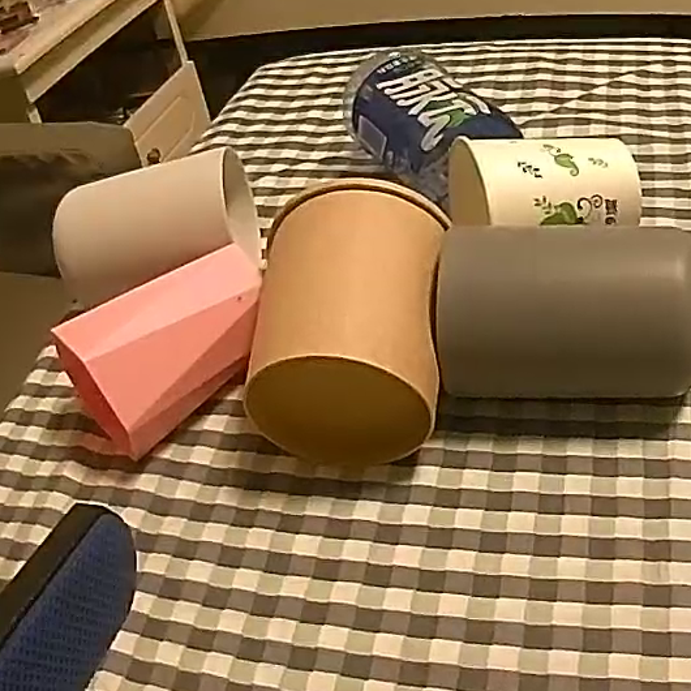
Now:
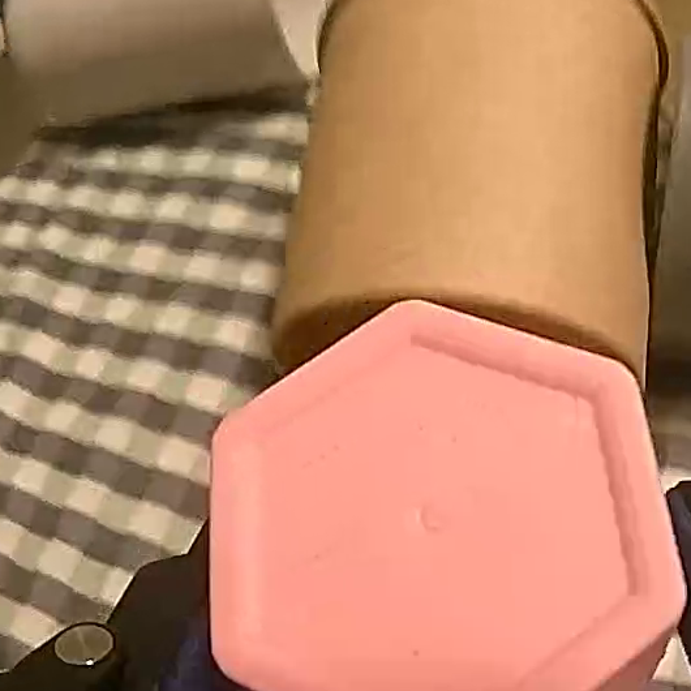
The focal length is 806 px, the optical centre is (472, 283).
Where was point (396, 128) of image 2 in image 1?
[301, 287]
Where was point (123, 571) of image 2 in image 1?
[156, 554]
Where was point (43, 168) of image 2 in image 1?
hidden
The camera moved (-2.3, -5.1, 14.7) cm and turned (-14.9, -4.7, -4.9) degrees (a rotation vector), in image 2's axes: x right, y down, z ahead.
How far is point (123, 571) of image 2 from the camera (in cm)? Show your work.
In image 1: (156, 554)
Lens distortion: too large to triangulate
Estimated depth ≈ 17.4 cm
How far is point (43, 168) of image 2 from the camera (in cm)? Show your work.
In image 1: hidden, so can't triangulate
Estimated depth ≈ 26.2 cm
